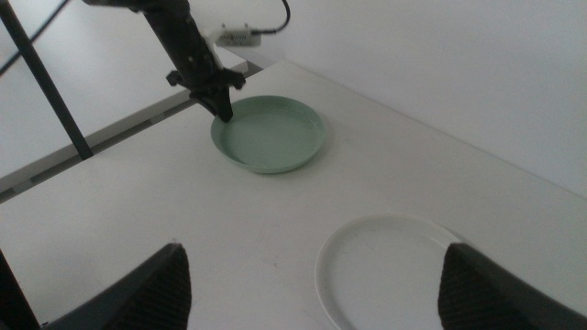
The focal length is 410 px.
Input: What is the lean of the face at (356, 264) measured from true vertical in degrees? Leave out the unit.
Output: 87
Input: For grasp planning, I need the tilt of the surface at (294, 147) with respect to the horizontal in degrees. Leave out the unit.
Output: 0
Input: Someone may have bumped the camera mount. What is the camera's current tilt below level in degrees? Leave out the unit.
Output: 42
